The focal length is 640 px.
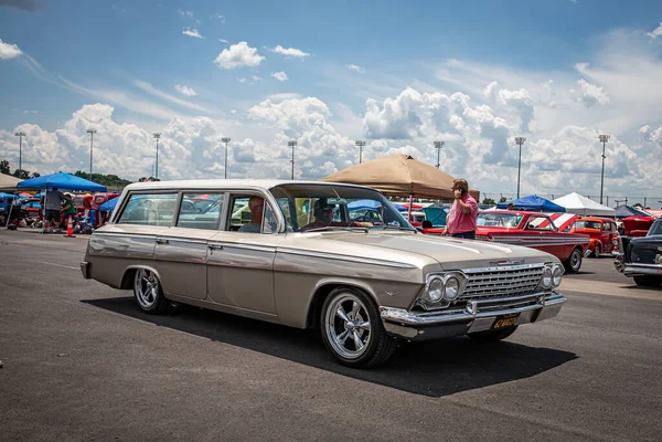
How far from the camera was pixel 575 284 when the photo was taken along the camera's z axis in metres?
13.4

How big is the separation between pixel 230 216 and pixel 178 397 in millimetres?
2628

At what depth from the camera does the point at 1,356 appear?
561cm

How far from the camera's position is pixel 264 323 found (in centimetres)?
745

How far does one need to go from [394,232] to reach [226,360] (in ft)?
7.05

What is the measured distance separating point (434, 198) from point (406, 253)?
12.5m

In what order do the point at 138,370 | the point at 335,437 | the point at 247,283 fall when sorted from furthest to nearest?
the point at 247,283, the point at 138,370, the point at 335,437

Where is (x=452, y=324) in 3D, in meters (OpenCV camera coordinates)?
(0.97, 0.82, 5.08)

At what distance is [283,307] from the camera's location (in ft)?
19.5

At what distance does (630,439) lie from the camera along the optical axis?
157 inches

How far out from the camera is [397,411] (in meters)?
4.38

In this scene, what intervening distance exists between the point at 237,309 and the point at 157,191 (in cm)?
235

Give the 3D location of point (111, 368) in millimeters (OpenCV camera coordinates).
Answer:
(-1825, 1228, 5305)

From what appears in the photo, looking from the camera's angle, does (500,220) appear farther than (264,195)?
Yes

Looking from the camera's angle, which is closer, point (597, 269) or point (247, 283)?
point (247, 283)

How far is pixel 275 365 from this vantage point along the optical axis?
5566 millimetres

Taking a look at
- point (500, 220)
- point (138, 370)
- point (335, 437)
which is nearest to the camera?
point (335, 437)

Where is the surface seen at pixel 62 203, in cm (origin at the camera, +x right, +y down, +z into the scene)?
(-1229, -78, 2912)

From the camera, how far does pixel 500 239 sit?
14.2 metres

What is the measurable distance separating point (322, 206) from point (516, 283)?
209 cm

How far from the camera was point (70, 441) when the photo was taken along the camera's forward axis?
12.3 feet

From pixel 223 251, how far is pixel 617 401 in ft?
12.7

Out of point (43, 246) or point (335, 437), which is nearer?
point (335, 437)
